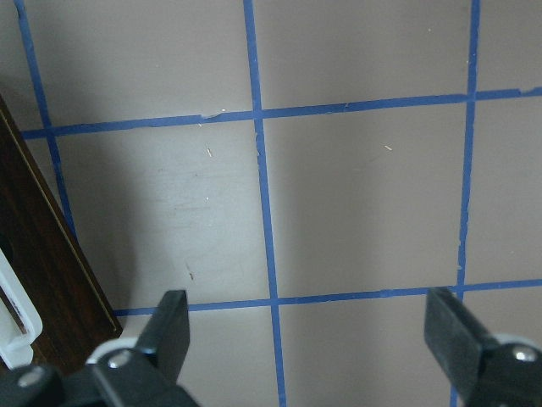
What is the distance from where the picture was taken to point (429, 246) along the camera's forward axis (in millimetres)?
488

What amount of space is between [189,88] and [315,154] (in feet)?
0.52

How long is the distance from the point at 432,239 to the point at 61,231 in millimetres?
442

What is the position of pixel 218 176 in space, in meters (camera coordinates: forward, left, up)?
(0.463, 0.070, 0.029)

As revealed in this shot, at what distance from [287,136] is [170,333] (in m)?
0.35

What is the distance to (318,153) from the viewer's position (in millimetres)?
455

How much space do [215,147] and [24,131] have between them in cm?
21.5

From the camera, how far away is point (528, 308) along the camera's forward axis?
1.691 feet

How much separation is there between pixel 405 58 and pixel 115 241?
396 mm

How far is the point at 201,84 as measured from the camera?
0.43 m

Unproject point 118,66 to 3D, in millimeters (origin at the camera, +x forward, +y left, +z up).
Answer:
(427, 172, 146)

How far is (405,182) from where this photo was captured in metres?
0.47

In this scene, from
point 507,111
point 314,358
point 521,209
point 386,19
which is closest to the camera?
point 386,19

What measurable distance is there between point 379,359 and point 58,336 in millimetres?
394

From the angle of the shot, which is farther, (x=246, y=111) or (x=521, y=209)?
(x=521, y=209)

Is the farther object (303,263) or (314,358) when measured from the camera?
(314,358)

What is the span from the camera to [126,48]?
0.42m

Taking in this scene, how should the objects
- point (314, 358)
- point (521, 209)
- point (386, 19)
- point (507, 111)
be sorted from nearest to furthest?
point (386, 19), point (507, 111), point (521, 209), point (314, 358)

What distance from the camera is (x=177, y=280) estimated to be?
0.50 m

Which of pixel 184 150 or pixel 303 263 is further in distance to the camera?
pixel 303 263

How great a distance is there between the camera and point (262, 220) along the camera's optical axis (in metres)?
0.48

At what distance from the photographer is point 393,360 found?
538 mm

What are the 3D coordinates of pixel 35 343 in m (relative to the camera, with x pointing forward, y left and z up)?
(0.371, 0.228, -0.133)
